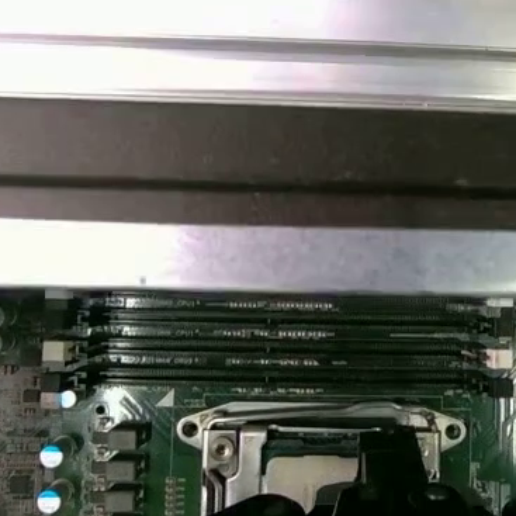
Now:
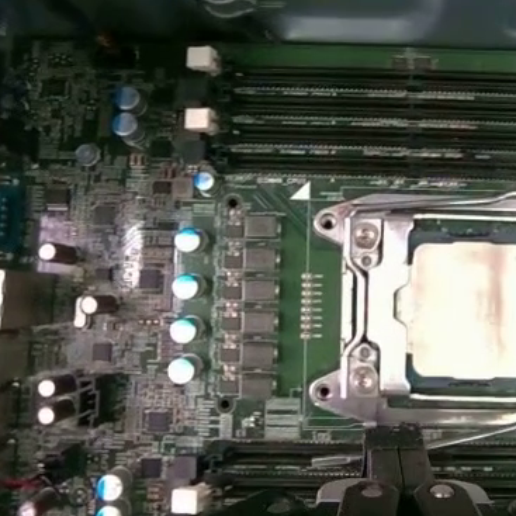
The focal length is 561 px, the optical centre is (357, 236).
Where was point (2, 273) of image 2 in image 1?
out of view
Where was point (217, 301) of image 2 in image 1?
[84, 505]
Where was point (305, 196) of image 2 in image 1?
[169, 403]
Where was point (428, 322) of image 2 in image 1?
out of view
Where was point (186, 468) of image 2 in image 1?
out of view
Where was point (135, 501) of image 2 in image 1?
out of view
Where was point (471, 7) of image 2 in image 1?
hidden
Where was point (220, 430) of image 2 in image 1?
out of view
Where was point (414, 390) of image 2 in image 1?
out of view
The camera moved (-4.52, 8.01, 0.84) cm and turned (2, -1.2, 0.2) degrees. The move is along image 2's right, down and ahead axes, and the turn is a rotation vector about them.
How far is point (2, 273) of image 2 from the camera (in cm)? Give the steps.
Match in image 1: out of view, so can't triangulate
Depth by eye ≈ 15.5 cm
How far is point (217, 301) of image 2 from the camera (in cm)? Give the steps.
Match in image 1: (84, 505)
Lens distortion: small
Without the rotation = (84, 505) rotated by (-2, 1.2, -0.2) degrees = (95, 528)
Disparity in y = 528 − 301 = 227 px
Pixels from centre = 528 − 236 = 292 px
Depth = (focal length × move down − pixels from centre × move ahead) ÷ disparity = (561 × 8.01 − 292 × 0.84) ÷ 227 = (4493.61 − 245.28) ÷ 227 = 4248.33 ÷ 227 = 18.7 cm
